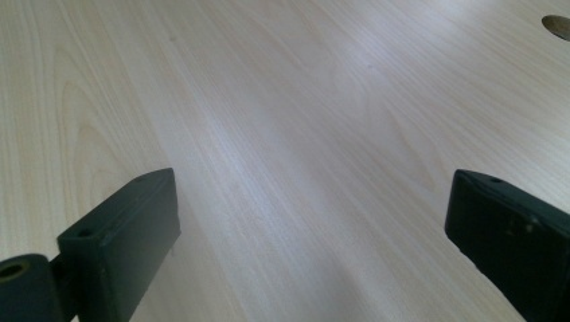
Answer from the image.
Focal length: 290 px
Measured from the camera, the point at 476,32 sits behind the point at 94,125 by 0.099 m.
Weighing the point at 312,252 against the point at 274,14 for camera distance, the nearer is the point at 312,252.
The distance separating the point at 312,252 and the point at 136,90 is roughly 0.159 m.
